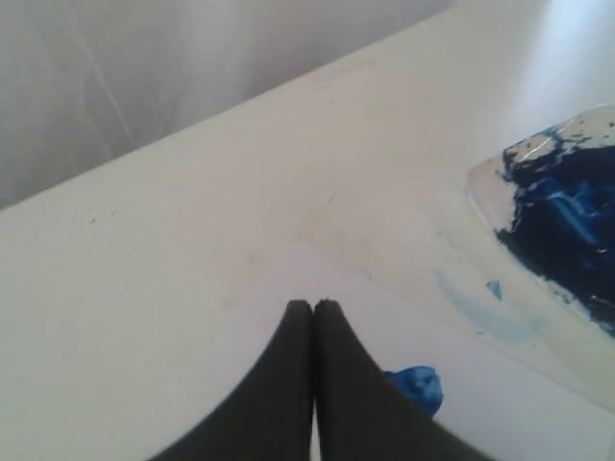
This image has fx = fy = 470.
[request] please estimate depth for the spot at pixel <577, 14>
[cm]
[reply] about 72.2 cm
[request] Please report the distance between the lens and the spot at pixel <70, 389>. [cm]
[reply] about 38.8 cm
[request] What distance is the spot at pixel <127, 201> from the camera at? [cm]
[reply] about 54.1 cm
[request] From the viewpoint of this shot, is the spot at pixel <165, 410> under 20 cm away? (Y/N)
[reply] N
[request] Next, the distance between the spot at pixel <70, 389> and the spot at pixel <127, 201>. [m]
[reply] about 0.219 m
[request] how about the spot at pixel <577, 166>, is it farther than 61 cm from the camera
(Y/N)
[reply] N
